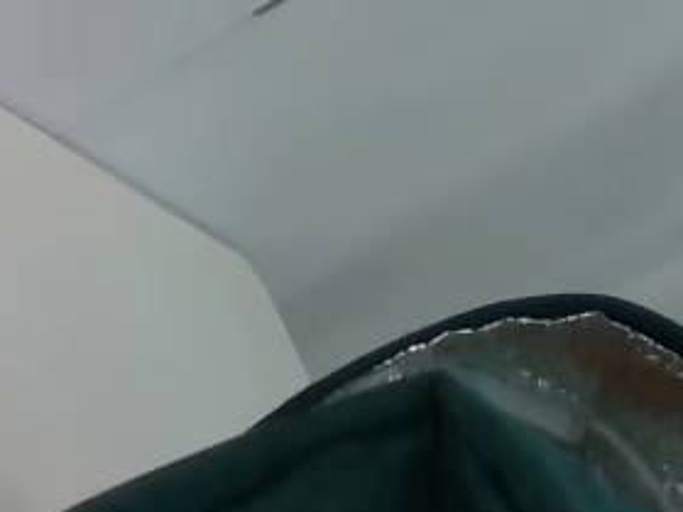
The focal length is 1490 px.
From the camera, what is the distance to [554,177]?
946 mm

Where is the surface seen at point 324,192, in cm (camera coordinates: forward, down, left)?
(81.6, -3.5, 0.9)

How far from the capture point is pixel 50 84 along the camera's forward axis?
1.988 ft

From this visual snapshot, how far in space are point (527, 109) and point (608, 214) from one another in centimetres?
24.6

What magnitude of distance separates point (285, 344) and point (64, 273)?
27.2 centimetres

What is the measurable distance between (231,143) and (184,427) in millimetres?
164

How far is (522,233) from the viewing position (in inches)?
40.05

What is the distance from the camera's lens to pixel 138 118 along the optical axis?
2.164ft

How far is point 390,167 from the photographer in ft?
2.708

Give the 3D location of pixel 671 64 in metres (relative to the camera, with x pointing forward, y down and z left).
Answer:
(0.861, -0.109, -0.190)

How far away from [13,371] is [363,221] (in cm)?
40.9

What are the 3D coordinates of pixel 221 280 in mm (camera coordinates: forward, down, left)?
(776, 13, 62)

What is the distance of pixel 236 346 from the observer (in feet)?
2.426

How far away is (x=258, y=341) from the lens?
78.4 cm

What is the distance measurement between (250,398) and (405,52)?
7.13 inches

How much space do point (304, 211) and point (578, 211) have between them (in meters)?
0.270

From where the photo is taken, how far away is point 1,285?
1.708ft

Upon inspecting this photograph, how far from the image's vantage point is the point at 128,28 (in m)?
0.594
